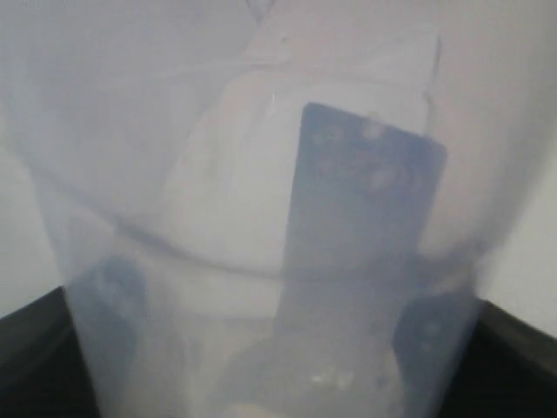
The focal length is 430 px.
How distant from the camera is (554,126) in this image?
0.687 feet

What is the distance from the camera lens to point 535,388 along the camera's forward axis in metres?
0.061

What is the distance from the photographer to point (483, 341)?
0.253ft

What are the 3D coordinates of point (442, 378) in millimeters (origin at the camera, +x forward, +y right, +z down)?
(93, 36, 41)

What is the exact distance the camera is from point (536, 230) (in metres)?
0.176

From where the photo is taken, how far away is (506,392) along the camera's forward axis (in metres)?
0.069

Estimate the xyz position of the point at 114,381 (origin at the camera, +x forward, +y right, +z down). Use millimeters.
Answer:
(98, -37, 43)

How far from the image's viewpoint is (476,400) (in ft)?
0.258

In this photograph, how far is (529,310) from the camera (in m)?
0.156

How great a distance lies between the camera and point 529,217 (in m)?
0.182

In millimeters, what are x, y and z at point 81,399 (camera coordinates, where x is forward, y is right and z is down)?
(83, -38, 40)

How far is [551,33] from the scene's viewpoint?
0.253 metres
